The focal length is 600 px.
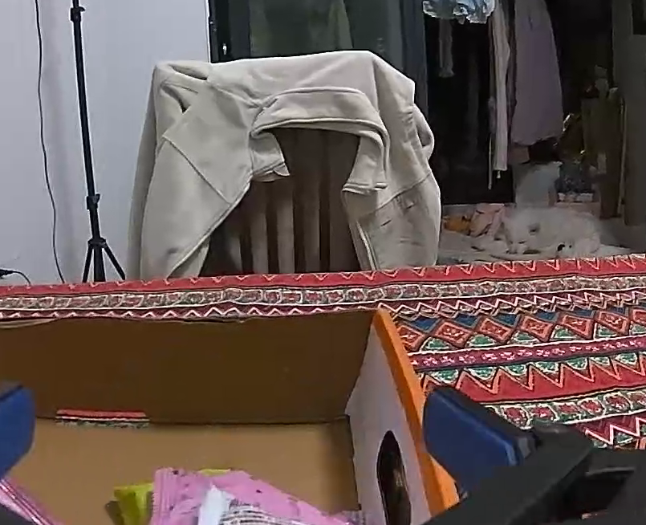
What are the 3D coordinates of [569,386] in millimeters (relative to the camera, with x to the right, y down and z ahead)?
(162, 79, 359)

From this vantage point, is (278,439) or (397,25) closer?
(278,439)

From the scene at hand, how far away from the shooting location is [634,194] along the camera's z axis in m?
3.23

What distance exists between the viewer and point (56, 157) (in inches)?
62.64

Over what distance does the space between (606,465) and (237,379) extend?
0.26 metres

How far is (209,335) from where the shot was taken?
312 millimetres

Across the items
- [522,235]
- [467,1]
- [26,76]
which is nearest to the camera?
[26,76]

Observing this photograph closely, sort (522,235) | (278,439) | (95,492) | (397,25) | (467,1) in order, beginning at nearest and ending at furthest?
1. (95,492)
2. (278,439)
3. (397,25)
4. (467,1)
5. (522,235)

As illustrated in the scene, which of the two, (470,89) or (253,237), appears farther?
(470,89)

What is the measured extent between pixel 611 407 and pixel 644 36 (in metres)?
3.53

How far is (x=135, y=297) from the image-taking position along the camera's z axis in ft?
1.69

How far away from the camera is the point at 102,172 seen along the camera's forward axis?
1658mm

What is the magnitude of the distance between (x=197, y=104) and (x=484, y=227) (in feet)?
7.69

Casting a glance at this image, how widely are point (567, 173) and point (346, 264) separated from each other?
293.4cm

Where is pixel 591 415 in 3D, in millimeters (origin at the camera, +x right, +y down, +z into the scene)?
(164, 91, 326)

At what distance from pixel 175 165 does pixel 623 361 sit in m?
0.83

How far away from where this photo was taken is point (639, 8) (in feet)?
9.99

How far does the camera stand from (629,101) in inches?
129.95

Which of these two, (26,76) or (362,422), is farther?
(26,76)

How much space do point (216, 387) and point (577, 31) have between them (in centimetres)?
366.8

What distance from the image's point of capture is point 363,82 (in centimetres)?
104.3

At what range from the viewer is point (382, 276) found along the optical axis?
55.6 cm

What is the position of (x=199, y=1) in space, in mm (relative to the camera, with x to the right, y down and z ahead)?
(-355, -791, 1655)
